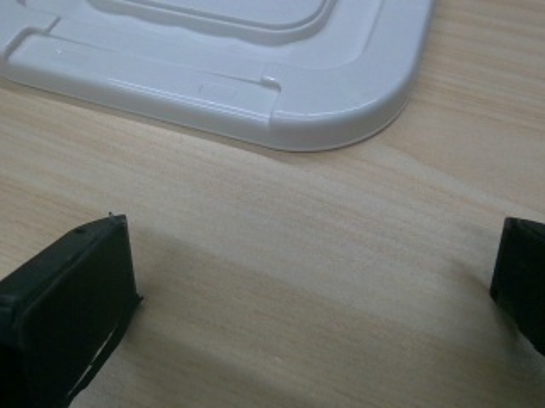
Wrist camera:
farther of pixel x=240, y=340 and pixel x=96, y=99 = pixel x=96, y=99
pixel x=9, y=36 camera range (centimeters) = 12.7
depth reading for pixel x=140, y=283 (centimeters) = 9.9
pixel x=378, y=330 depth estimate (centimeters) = 9.2
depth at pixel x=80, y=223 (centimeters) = 10.8
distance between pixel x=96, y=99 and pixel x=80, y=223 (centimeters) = 4.5
